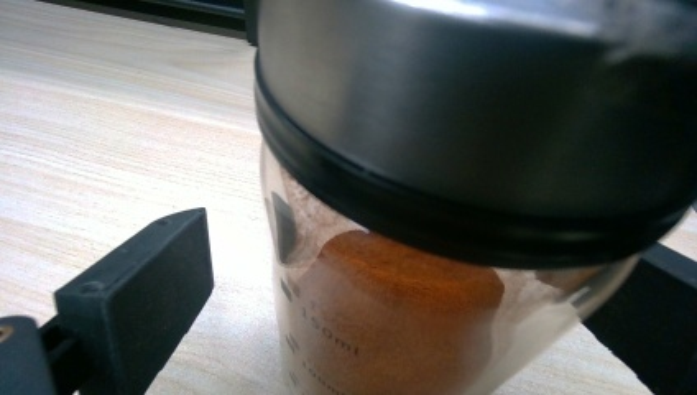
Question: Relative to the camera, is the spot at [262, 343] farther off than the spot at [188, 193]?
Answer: no

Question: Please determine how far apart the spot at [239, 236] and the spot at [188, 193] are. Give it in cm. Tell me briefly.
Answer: I'd say 6.1 centimeters.

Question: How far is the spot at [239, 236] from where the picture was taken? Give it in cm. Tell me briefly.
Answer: 25.6 centimeters, roughly.

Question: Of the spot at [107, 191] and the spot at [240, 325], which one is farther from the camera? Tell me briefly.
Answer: The spot at [107, 191] is the more distant one.

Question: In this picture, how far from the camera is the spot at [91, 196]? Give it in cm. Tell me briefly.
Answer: Close to 26.6 centimeters.

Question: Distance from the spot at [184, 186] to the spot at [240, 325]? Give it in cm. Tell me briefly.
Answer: That's roughly 13.0 centimeters.

